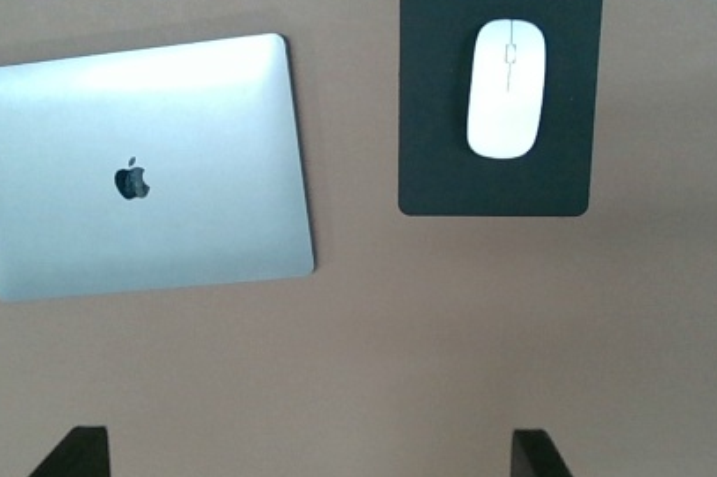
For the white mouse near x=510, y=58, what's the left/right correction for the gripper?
Approximately 135 millimetres right.

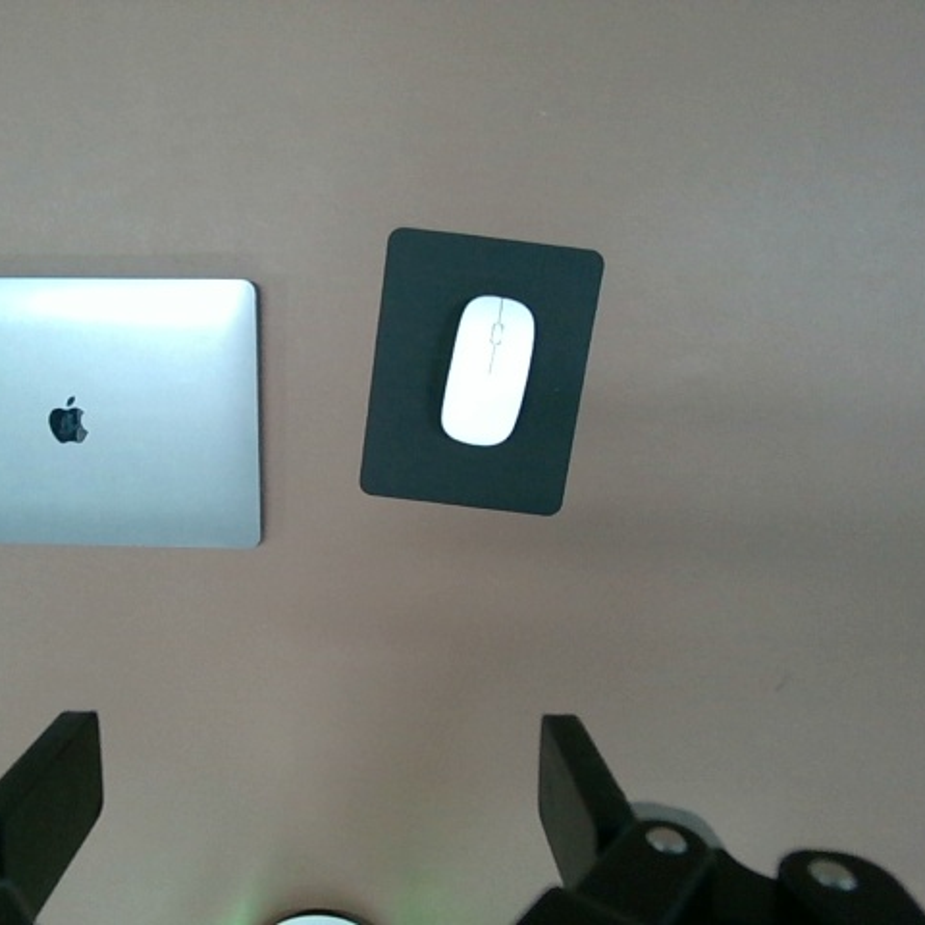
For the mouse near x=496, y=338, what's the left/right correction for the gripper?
Approximately 106 millimetres right.

